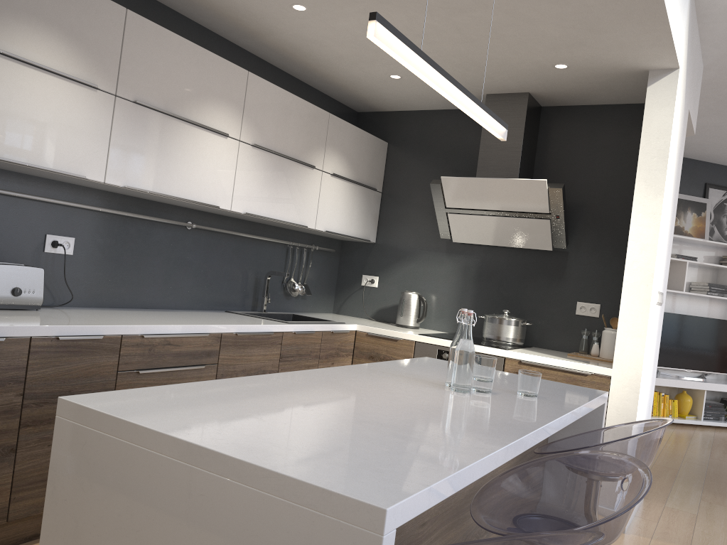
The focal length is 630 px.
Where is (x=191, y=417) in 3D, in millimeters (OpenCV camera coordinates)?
(-355, 299, 1301)

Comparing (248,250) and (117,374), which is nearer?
(117,374)

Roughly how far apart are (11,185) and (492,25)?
2.39 meters

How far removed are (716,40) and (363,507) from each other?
434cm

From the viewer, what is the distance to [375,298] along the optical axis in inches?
194

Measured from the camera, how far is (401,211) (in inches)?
191

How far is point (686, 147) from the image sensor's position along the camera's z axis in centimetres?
681

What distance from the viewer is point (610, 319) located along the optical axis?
400 cm

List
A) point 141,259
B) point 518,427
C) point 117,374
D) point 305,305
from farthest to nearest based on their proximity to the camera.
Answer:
point 305,305
point 141,259
point 117,374
point 518,427

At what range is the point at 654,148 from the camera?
11.2 ft

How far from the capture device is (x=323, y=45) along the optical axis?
3700 millimetres

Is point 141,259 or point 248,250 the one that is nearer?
point 141,259

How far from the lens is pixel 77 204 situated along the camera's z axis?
303 centimetres

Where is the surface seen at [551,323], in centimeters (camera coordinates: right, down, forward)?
(126, 34, 422)

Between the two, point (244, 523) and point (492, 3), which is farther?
point (492, 3)

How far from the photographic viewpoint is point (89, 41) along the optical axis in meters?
2.70

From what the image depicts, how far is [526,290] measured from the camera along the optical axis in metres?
4.32

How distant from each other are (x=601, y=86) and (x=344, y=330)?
2199 mm

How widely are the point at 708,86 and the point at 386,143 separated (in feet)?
8.41

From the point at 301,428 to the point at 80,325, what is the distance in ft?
5.06

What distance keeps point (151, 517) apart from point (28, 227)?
2162mm

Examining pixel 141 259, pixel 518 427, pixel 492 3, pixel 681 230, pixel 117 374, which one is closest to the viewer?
pixel 518 427

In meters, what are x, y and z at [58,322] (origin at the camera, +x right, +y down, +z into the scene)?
(-1.21, 0.20, 2.50)
